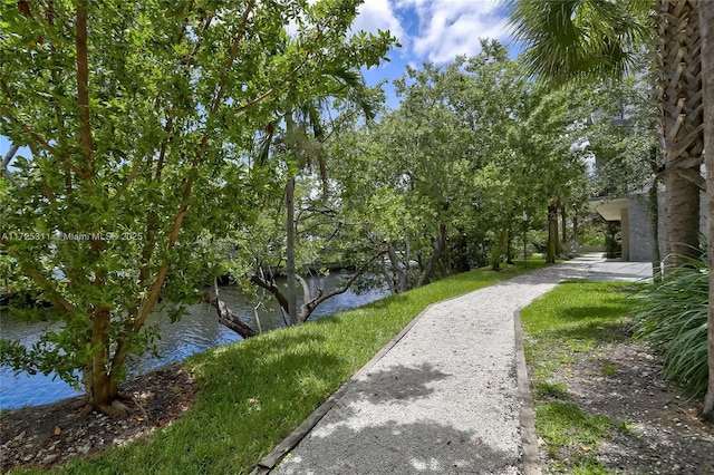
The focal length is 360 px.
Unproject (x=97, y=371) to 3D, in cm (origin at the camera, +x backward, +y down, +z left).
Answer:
(-359, 133, 257)

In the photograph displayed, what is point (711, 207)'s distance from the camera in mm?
2875

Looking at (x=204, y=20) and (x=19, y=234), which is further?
(x=204, y=20)

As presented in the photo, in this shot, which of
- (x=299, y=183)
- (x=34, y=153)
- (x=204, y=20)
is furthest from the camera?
(x=299, y=183)

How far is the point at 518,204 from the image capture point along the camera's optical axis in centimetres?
1552

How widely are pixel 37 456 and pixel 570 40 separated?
27.4 feet

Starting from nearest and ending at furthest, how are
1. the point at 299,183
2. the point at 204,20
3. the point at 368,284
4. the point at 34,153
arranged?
the point at 34,153 → the point at 204,20 → the point at 299,183 → the point at 368,284

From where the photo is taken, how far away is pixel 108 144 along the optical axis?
320cm

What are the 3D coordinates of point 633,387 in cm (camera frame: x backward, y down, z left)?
(-372, 154, -283)

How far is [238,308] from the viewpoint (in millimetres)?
17781

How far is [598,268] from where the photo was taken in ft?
56.9

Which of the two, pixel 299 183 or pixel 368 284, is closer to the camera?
pixel 299 183

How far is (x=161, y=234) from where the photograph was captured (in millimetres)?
3730

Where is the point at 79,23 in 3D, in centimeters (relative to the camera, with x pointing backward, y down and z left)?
(-322, -190, 247)

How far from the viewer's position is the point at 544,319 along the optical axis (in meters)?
6.91

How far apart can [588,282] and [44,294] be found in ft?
43.6

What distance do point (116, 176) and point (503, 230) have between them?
50.5ft

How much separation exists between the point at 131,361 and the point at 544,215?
22274 mm

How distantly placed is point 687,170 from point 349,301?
1676 centimetres

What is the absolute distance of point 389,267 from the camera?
17.8 metres

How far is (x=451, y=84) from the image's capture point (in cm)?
1608

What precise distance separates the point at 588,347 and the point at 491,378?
168 cm

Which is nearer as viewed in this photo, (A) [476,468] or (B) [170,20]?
(A) [476,468]
